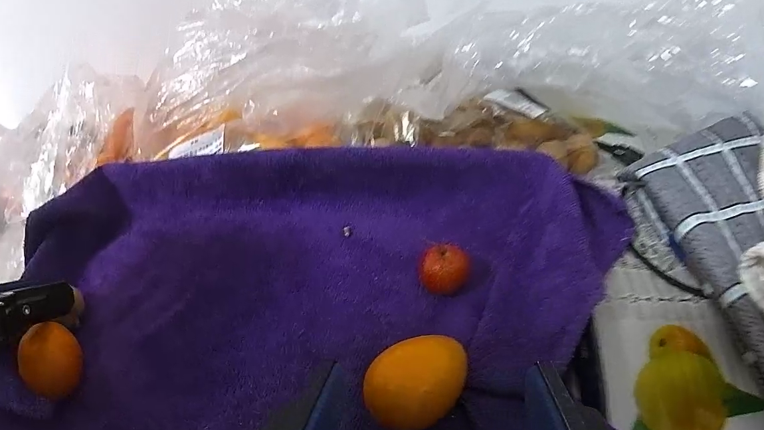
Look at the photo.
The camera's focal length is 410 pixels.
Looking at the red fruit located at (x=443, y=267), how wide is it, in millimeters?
That'd be about 23 mm.
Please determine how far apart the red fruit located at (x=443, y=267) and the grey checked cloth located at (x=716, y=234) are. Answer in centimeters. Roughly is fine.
About 14 cm.
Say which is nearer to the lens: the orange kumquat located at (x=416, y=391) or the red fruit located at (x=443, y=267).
Pretty sure it's the orange kumquat.
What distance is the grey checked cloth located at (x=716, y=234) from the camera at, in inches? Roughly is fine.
7 in.
